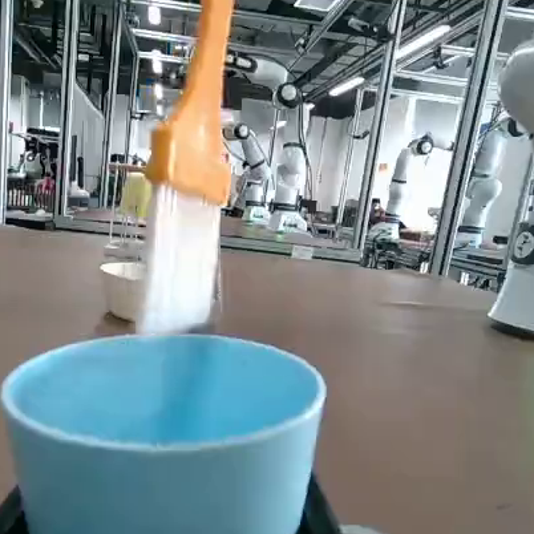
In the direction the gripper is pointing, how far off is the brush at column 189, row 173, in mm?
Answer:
roughly 7 mm
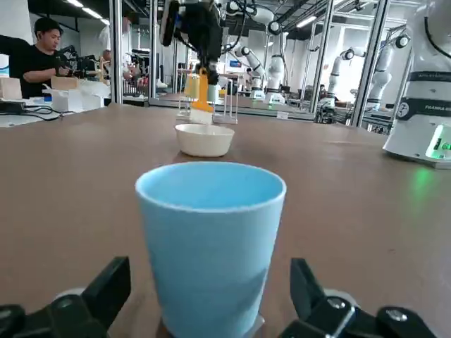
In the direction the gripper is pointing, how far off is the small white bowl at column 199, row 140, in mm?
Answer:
roughly 355 mm
